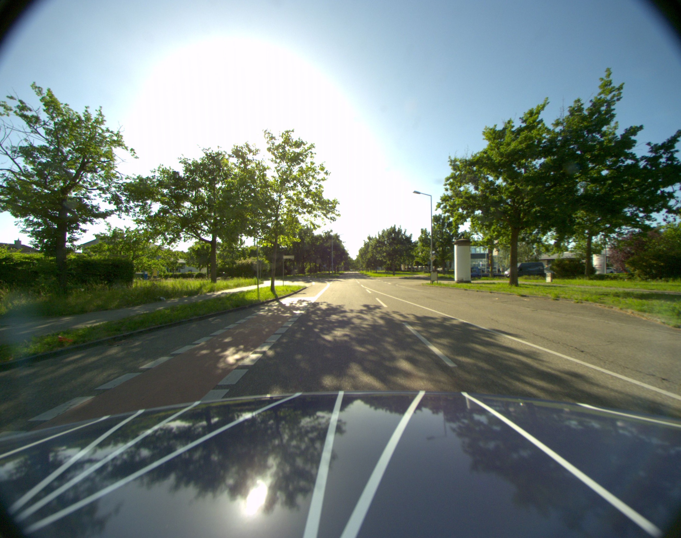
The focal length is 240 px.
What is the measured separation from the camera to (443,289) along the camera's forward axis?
60.0 feet

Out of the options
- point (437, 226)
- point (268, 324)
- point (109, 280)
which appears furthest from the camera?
point (437, 226)

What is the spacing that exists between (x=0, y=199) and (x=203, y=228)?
1410 cm

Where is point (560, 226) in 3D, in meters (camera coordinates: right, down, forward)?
(10.58, -2.18, 11.60)

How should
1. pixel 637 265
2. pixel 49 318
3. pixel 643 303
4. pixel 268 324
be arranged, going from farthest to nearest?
pixel 637 265
pixel 643 303
pixel 49 318
pixel 268 324

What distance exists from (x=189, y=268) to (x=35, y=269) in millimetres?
68442

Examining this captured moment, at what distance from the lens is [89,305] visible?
9842mm

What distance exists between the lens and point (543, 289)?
47.9 feet

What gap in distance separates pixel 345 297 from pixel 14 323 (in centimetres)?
1252

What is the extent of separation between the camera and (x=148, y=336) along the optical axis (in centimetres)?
669

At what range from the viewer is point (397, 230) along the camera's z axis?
158 feet

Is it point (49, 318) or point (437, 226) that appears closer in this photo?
point (49, 318)

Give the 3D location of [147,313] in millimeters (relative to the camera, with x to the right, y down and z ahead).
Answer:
(-7841, 1660, 9630)

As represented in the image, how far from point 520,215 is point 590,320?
400 inches

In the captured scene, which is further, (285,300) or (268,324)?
(285,300)

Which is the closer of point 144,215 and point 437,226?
point 144,215

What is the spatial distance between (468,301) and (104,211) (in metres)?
18.7

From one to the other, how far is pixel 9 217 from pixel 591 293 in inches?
1049

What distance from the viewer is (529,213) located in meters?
13.9

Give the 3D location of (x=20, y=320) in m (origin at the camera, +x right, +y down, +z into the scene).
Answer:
(-11.17, 1.69, 8.30)

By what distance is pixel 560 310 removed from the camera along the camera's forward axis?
9.42 m

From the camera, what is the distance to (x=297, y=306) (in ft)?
37.8

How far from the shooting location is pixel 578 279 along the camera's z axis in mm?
20999
